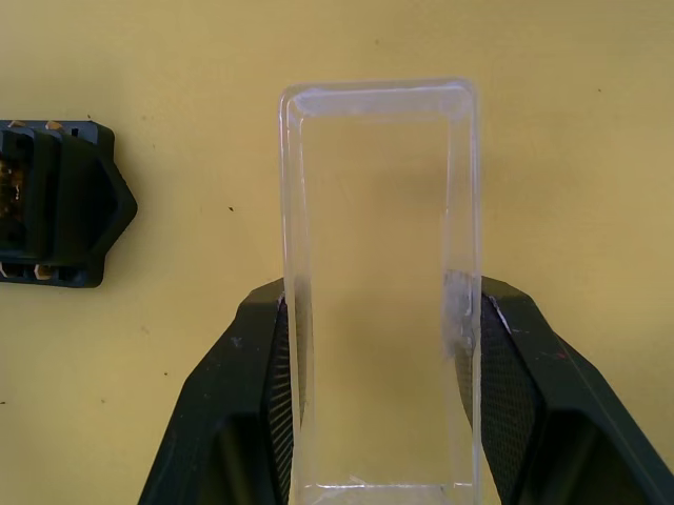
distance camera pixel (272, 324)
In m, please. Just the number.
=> 0.074
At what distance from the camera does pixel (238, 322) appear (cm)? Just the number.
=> 7.5
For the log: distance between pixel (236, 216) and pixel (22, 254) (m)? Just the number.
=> 0.056
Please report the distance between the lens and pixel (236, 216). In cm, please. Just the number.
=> 11.9
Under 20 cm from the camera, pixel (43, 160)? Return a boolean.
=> true
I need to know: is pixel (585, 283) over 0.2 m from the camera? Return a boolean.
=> false
